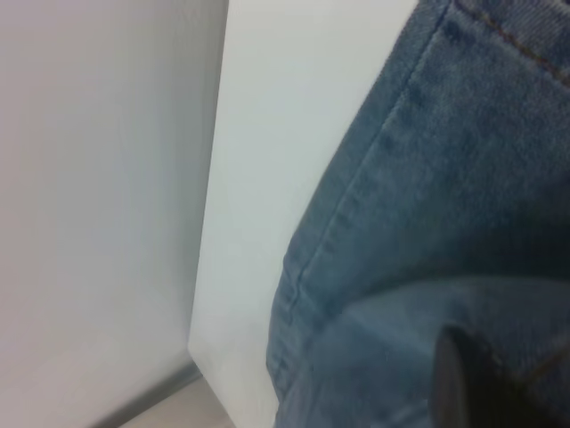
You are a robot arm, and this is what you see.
- camera range gap the spot at (129, 247) over the spot at (93, 74): 17.4 cm
- the spot at (285, 166) distance to camera: 28.3 cm
- distance from camera to the spot at (184, 368): 89.3 cm
- 3D dist the spot at (48, 80) to the spot at (93, 74): 2.3 cm
